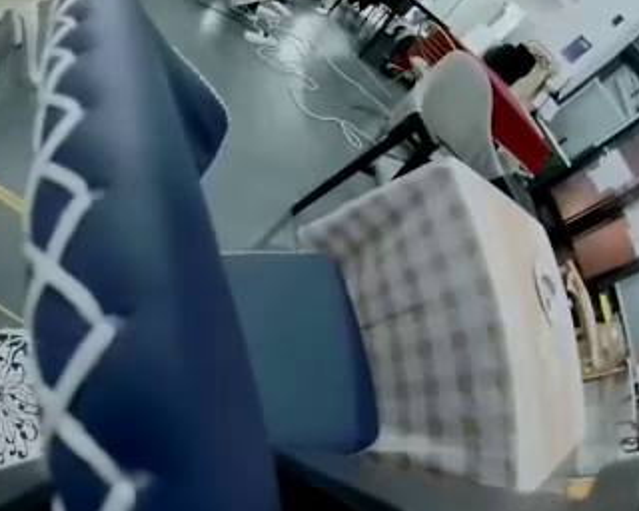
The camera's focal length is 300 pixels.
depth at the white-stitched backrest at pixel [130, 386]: 4.1 cm
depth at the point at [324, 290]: 59.5 cm
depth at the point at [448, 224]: 61.4 cm
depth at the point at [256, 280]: 50.9 cm
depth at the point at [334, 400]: 51.0 cm
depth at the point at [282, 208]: 124.2 cm
